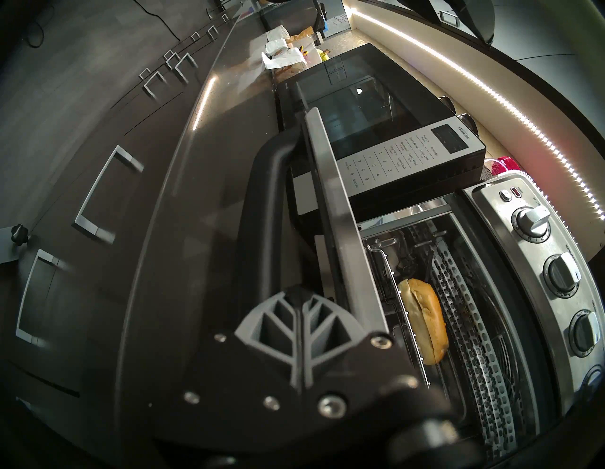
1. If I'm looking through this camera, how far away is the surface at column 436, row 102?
355 millimetres
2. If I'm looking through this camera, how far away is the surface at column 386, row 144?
354 millimetres
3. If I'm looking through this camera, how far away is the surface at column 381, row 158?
342 millimetres
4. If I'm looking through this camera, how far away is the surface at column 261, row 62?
617 millimetres
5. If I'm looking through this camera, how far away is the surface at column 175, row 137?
173 millimetres
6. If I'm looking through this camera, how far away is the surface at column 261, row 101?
453 millimetres
